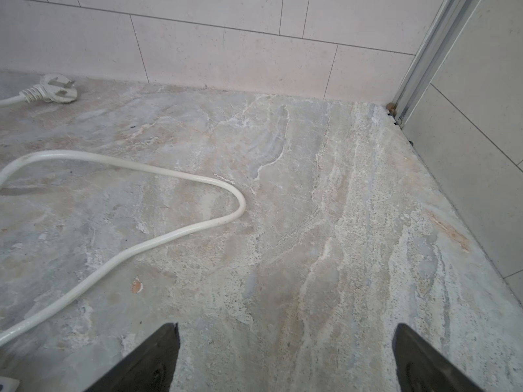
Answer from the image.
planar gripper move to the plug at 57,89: Left by 12 in; up by 4 in.
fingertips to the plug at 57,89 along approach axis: 11 in.
